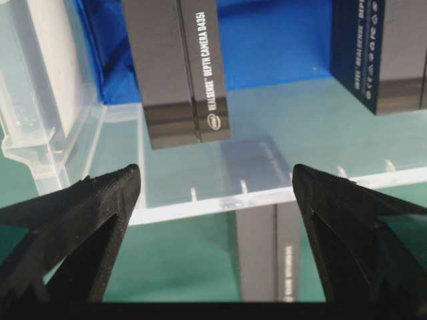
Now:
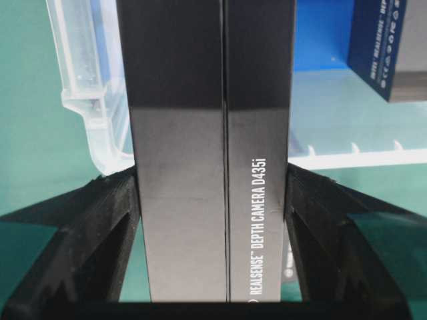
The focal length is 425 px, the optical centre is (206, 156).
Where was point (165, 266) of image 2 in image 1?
out of view
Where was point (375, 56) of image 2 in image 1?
[358, 64]
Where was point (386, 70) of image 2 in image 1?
[370, 80]
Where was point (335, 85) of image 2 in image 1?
[318, 98]
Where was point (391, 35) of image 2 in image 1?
[372, 42]
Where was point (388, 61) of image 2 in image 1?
[371, 70]
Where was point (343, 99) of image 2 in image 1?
[328, 112]
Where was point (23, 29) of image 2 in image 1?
out of view
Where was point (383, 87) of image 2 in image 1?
[368, 98]
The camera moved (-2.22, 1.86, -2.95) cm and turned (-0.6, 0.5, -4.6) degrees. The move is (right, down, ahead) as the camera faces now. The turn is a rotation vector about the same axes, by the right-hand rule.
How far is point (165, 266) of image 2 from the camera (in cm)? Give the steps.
Match in image 1: out of view, so can't triangulate
Depth ≈ 17.0 cm
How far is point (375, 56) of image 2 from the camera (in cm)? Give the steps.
Match in image 1: (358, 64)
Lens distortion: small
With the camera's turn undone = (358, 64) rotated by (0.6, -0.5, 4.6) degrees = (361, 72)
Parallax in y = 72 − 56 = 16 px
Pixels from centre = 72 − 156 = -84 px
Depth = (focal length × move down − pixels from centre × move ahead) ÷ parallax = (425 × 1.86 − (-84) × (-2.95)) ÷ 16 = (790.5 − 247.8) ÷ 16 = 542.7 ÷ 16 = 33.9 cm
